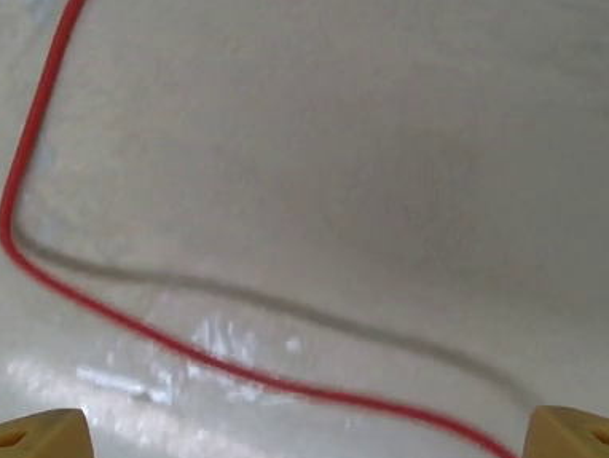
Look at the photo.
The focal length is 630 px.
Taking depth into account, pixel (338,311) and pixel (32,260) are 8.2 centimeters apart.
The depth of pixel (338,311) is 15.3 centimeters.
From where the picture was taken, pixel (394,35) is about 14.5 centimeters away.
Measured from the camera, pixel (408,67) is 14.5 centimeters away.
